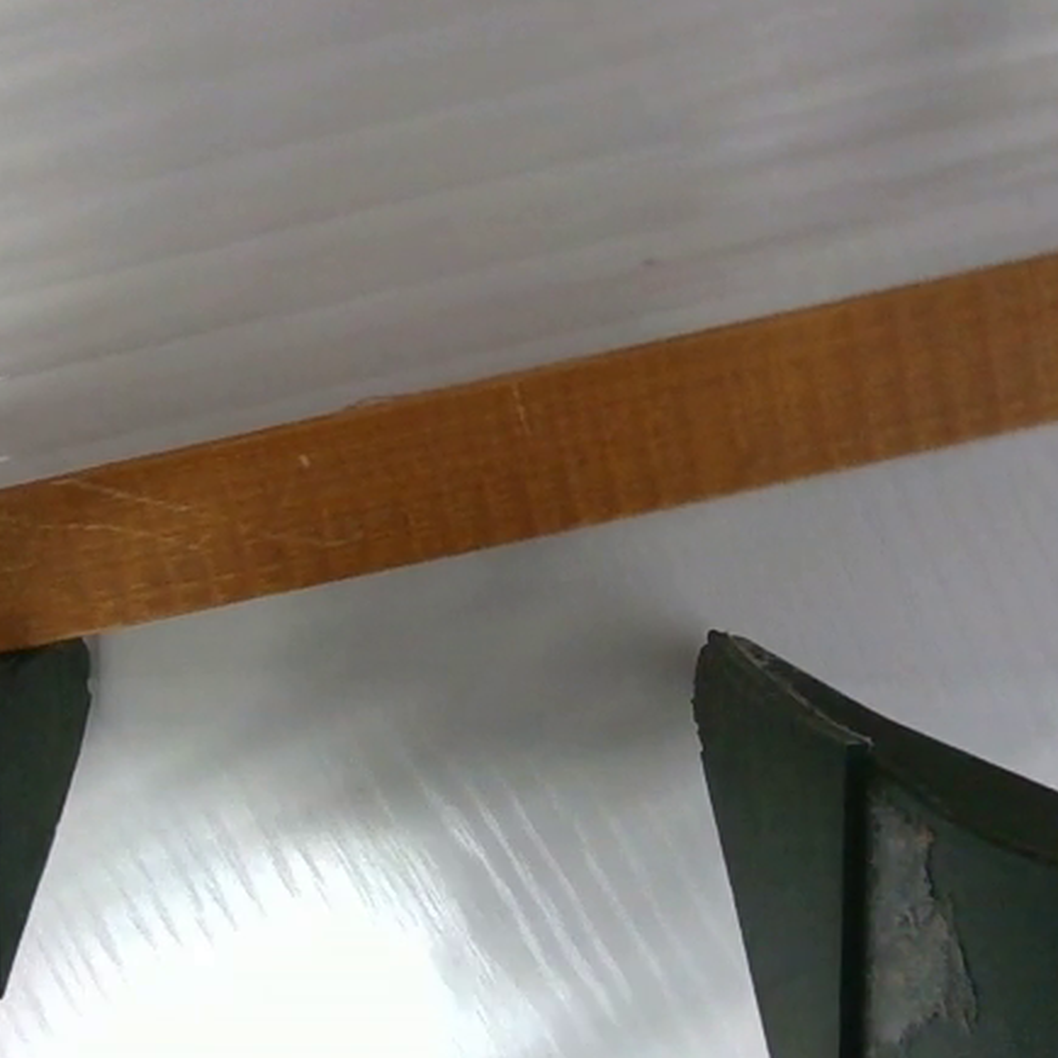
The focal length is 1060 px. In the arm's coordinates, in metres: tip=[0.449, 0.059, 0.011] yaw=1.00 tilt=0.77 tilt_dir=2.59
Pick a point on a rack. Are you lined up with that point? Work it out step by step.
Rack: at (400, 502)
Going straight down, the gripper lands at: (387, 663)
Gap right in the image ~ 0.002 m
Gap up in the image ~ 0.024 m
Image right, in the arm's axes = (cos(yaw), sin(yaw)) = (cos(1.00), sin(1.00)) = (0.540, 0.841)
Image up, in the arm's axes = (-sin(yaw), cos(yaw)) = (-0.841, 0.540)
Move = gap right * image right + gap up * image up = 0.002 * (0.540, 0.841) + 0.024 * (-0.841, 0.540) = (-0.019, 0.015) m
Target = tip + move = (0.449, 0.059) + (-0.019, 0.015) = (0.430, 0.074) m
Distance to move = sqrt((-0.019)**2 + 0.015**2) = 0.024 m
Lined up (within 0.02 m)? 0.024 >= 0.02, so no
